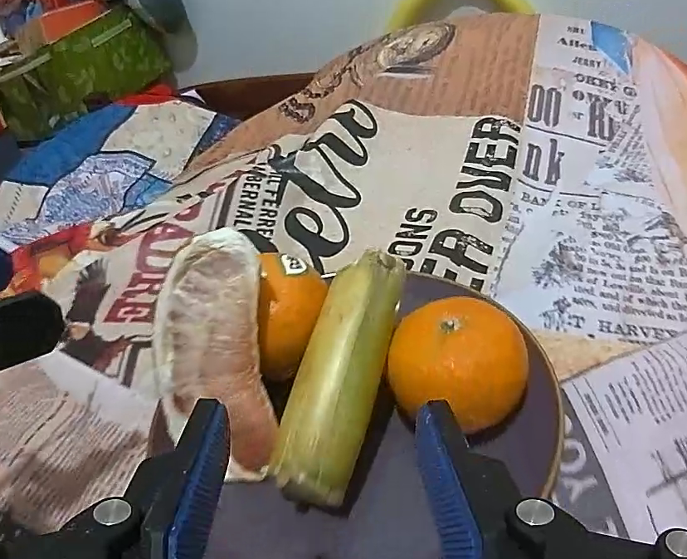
Distance (pixel [268, 139], pixel [607, 527]) (inches) = 19.7
pixel [171, 4] distance from viewpoint (inches) = 54.6
viewer distance to pixel [424, 285] (inches) = 11.1
